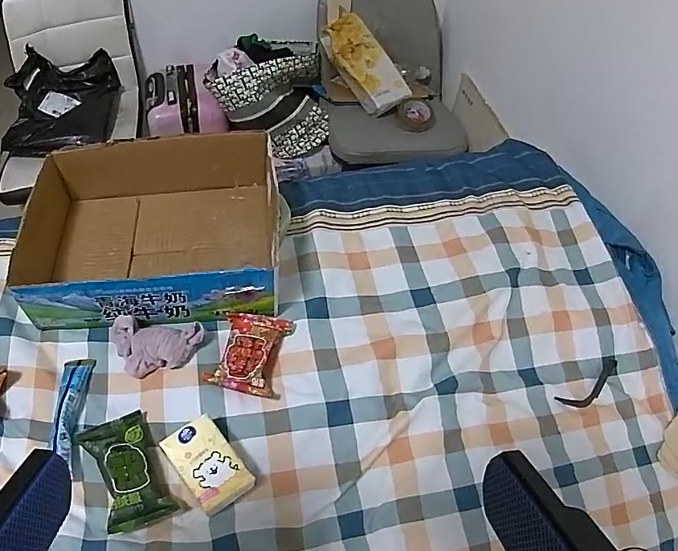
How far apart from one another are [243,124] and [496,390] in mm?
1011

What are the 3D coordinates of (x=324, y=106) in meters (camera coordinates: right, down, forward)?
(-0.033, -0.501, 1.414)

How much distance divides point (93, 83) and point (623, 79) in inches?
54.15

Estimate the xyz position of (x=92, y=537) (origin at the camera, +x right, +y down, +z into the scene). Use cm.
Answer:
(-25.8, 28.1, 43.0)

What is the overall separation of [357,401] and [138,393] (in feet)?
0.857

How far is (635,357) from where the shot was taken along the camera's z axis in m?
0.644

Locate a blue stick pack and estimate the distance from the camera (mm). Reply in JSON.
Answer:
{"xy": [72, 402], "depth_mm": 511}

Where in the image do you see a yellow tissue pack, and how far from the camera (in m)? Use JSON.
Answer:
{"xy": [206, 462], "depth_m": 0.473}

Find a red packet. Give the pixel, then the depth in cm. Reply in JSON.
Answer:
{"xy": [251, 359], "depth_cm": 57.2}

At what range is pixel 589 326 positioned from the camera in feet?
2.172

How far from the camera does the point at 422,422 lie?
565 mm

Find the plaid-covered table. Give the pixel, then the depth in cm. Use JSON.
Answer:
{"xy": [402, 410], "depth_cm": 57.2}

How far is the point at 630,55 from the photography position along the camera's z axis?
0.695 m

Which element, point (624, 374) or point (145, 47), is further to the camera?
point (145, 47)

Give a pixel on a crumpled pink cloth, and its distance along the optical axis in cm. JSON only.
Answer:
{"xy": [157, 349], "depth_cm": 57.8}

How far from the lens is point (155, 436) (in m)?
0.516

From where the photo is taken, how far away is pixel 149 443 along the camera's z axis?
20.04 inches

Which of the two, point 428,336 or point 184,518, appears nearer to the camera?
point 184,518

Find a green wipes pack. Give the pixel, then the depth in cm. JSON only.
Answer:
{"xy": [124, 466], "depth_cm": 46.0}

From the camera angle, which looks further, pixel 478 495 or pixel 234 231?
pixel 234 231

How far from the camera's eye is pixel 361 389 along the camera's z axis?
1.901ft

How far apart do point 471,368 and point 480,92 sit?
0.973m

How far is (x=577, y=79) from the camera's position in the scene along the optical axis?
34.11 inches
